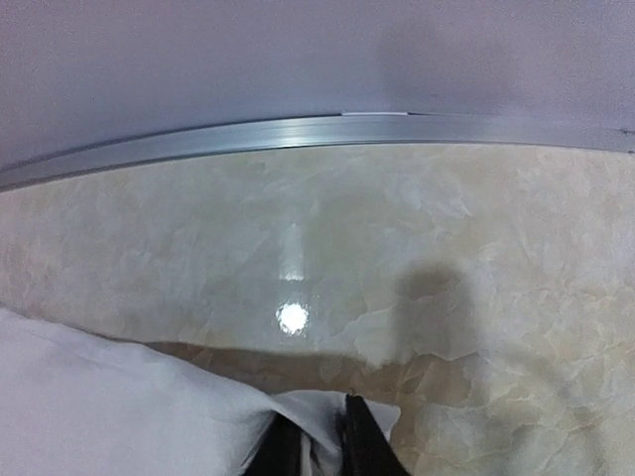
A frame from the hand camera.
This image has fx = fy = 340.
Query: How far does the spot at <280, 200> lie from the point of view of this shot?
Result: About 0.186 m from the camera.
Query: How far off is the spot at <485, 277> from whoever took this picture?
Result: 0.165 m or so.
Query: What is the distance between the camera and the spot at <511, 88>?
Result: It's about 0.165 m away.
Query: What's the distance to the spot at <368, 61> from the camera position?
Result: Close to 0.156 m.
Query: Compute the depth of the spot at <201, 195> in camera coordinates.
Result: 0.192 m, roughly.
